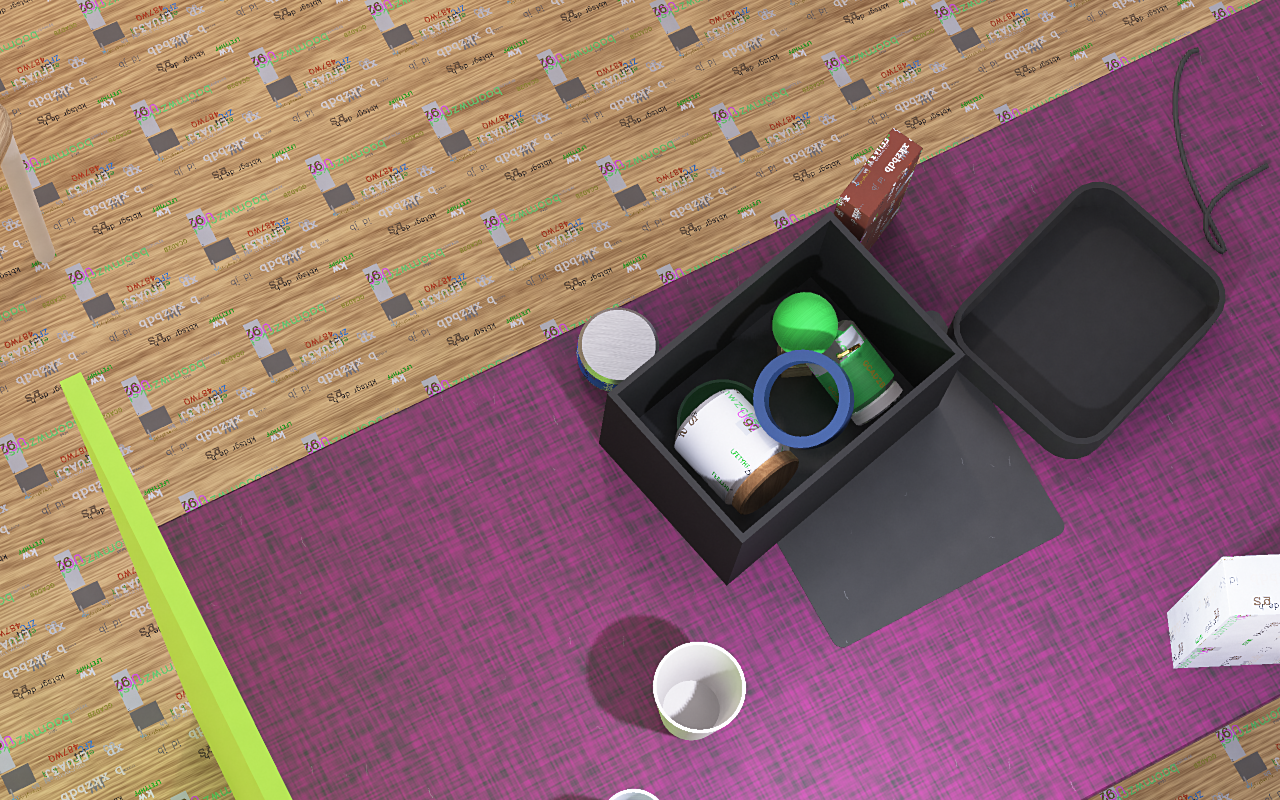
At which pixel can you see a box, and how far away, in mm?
(878, 188), 2971 mm

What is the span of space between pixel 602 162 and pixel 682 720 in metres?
1.340

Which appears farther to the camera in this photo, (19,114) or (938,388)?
(19,114)

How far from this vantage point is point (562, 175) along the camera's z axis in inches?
162.74

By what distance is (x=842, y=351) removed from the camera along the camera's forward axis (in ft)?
9.896

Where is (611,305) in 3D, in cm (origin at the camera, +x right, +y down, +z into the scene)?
(-3.9, -13.1, 407.9)

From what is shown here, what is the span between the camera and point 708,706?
117.53 inches

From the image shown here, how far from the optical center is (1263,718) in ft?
12.988

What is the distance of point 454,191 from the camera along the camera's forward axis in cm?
411.6

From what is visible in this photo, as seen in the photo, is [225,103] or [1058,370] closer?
[1058,370]

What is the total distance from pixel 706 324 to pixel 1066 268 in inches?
17.61

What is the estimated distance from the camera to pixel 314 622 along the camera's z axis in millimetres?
2990

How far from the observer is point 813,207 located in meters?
4.142

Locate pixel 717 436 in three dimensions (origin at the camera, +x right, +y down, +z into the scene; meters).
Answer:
(0.078, 0.037, 2.954)

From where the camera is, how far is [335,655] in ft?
9.781

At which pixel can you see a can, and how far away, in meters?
(615, 346), 3.063 meters

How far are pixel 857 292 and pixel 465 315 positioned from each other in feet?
3.655

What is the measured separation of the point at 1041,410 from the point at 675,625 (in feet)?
1.487

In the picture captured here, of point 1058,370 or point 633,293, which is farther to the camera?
point 633,293
